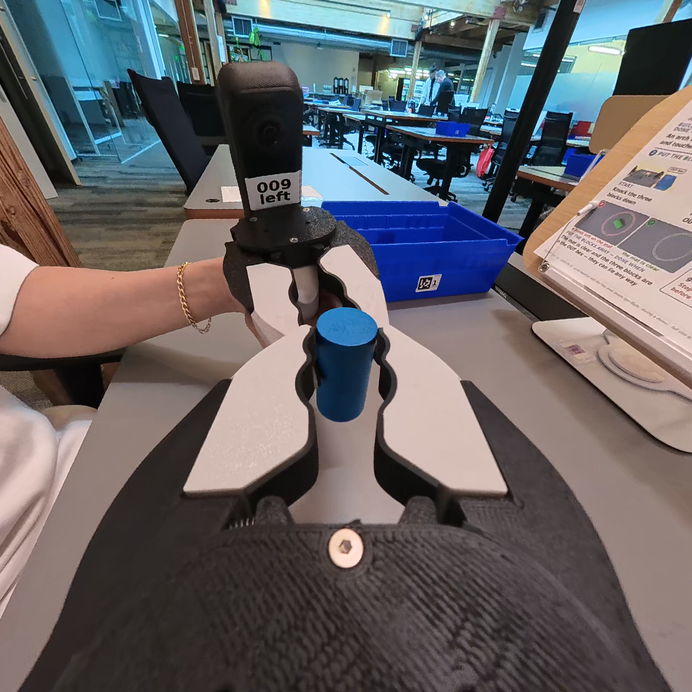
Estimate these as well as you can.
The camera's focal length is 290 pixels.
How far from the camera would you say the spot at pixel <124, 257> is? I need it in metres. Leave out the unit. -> 2.092
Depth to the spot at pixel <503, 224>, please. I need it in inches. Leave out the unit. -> 133.1
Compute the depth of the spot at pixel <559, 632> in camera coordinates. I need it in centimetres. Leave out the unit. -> 4.1
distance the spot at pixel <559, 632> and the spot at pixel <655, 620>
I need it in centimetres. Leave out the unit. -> 27.3
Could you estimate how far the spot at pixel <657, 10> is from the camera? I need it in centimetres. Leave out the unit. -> 437.8
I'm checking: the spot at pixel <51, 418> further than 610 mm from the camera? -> no
